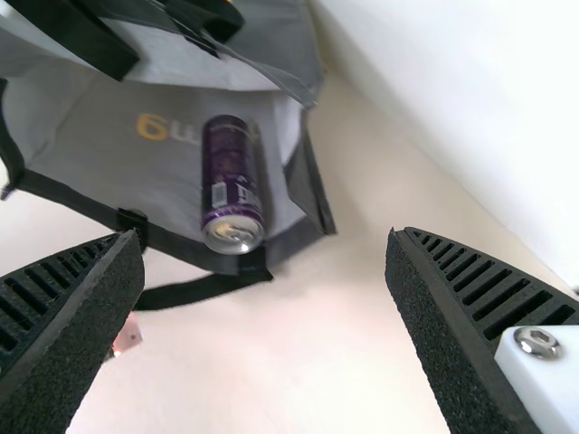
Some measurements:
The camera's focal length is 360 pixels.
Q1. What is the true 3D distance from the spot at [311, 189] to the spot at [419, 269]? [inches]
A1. 8.0 inches

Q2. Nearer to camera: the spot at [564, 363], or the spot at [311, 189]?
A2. the spot at [564, 363]

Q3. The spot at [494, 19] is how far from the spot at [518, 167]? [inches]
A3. 5.2 inches

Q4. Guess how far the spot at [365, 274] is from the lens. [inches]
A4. 14.1 inches

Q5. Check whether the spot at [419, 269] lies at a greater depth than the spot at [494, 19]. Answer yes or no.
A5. no

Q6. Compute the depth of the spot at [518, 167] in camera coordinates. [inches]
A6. 13.1 inches

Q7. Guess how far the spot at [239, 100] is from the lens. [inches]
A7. 18.4 inches

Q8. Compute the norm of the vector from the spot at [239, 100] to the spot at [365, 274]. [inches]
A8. 10.9 inches

